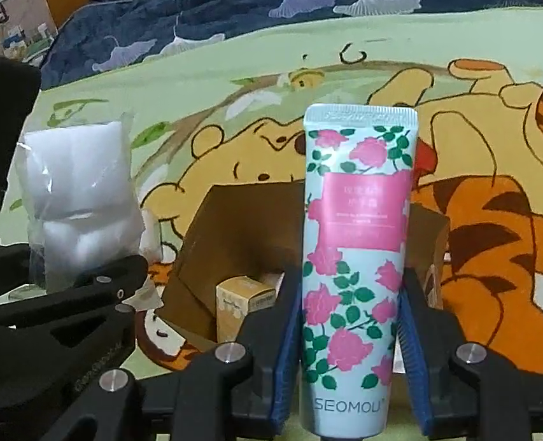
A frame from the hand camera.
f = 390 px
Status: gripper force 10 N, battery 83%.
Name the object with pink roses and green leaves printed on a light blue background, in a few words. a cosmetic cream tube
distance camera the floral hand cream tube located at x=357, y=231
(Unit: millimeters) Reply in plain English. Depth: 107 mm.
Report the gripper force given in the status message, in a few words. 10 N
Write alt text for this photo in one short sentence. A robot gripper holds a floral SEOMOU tube above an open brown box on a cartoon-print cloth.
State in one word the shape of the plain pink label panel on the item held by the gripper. rectangle
